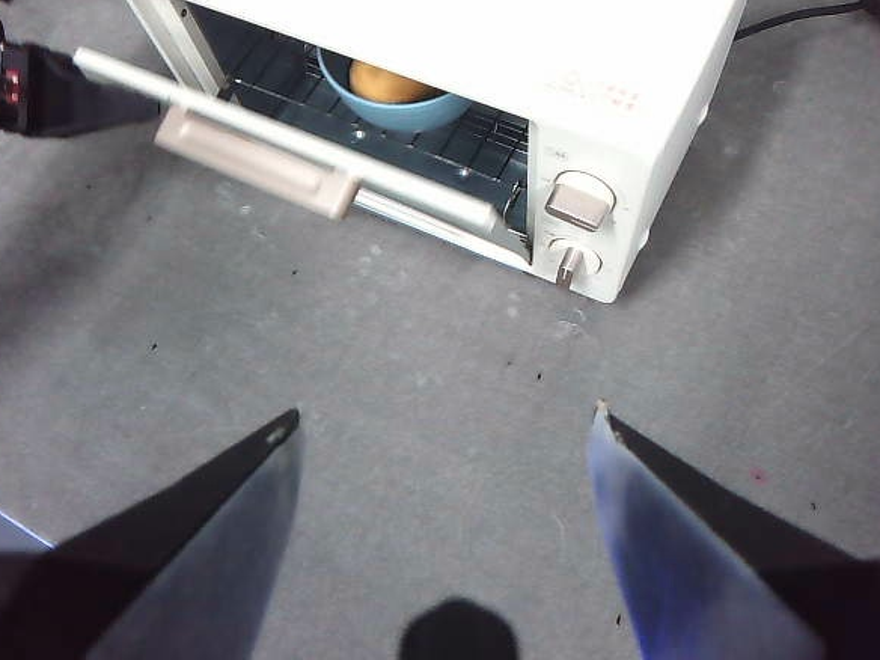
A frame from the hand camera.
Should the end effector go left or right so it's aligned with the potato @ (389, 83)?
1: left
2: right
1: left
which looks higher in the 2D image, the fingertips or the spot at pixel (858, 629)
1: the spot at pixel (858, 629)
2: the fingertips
2: the fingertips
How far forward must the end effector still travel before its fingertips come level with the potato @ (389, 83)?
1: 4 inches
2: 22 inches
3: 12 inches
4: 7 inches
3: 12 inches
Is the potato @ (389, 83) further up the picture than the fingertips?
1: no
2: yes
2: yes
